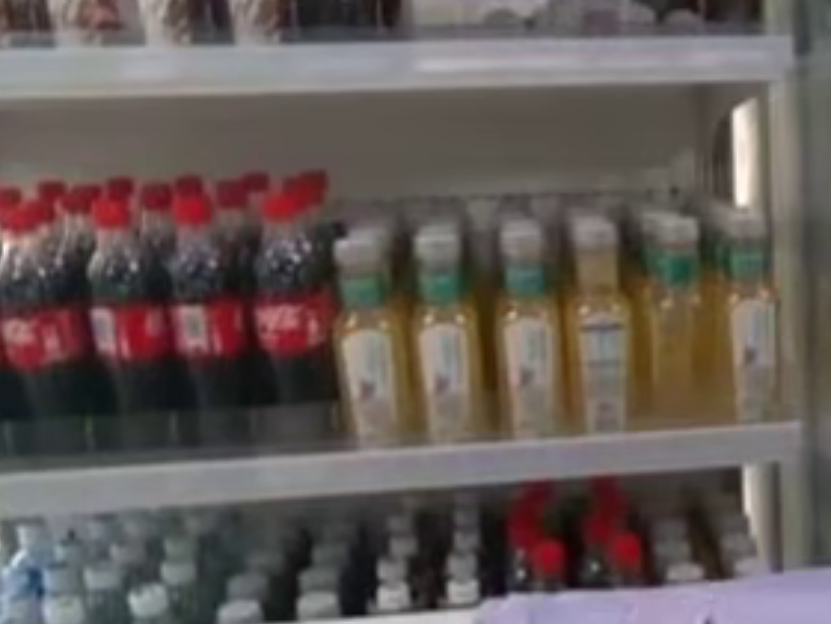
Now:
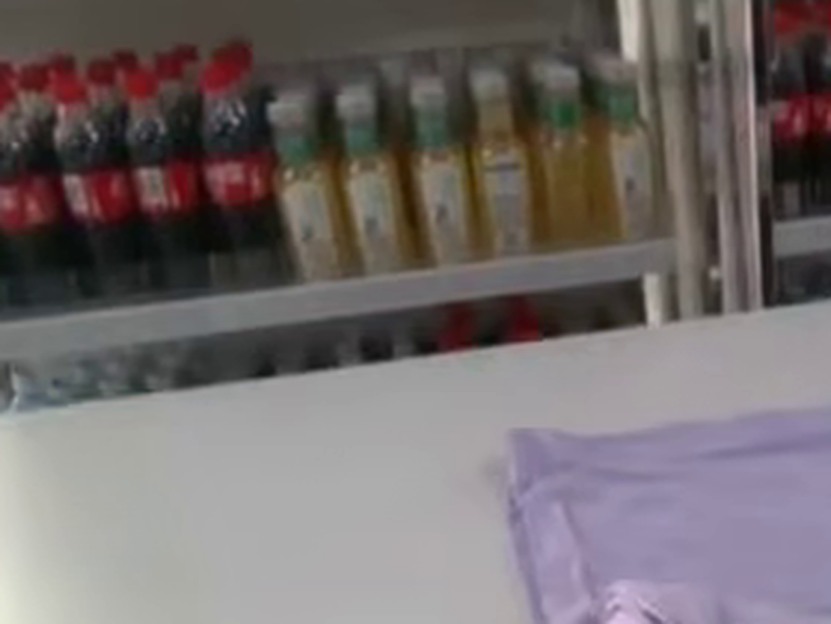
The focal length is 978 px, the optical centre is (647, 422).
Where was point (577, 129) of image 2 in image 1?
[690, 287]
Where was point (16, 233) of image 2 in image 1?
[30, 371]
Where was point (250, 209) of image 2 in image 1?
[303, 358]
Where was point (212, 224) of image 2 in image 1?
[258, 373]
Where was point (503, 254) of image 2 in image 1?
[594, 427]
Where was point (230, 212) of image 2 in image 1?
[279, 361]
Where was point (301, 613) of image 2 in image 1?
out of view
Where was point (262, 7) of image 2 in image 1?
[346, 138]
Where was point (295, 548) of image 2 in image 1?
out of view
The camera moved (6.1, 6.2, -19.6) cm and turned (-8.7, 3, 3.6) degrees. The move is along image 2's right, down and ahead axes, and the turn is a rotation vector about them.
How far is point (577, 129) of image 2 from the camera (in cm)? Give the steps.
Match in image 1: (690, 287)
Lens distortion: small
Corrected for the turn = (690, 287) rotated by (8.7, -3, -3.6) degrees = (626, 131)
Shift in x = 626 - 577 = 49 px
Pixels from centre = 626 - 647 = -21 px
Depth = (focal length * move right - pixels from centre * move ahead) / shift = (978 * 6.1 - (-21) * (-19.6)) / 49 = (5965.8 - 411.6) / 49 = 5554.2 / 49 = 113.4 cm
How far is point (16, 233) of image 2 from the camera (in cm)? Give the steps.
Match in image 1: (30, 371)
Lens distortion: small
Corrected for the turn = (30, 371) rotated by (8.7, -3, -3.6) degrees = (-63, 258)
Shift in x = -63 - 16 = -79 px
Pixels from centre = -63 - 647 = -710 px
Depth = (focal length * move right - pixels from centre * move ahead) / shift = (978 * 6.1 - (-710) * (-19.6)) / (-79) = (5965.8 - 13916) / (-79) = -7950.2 / (-79) = 100.6 cm
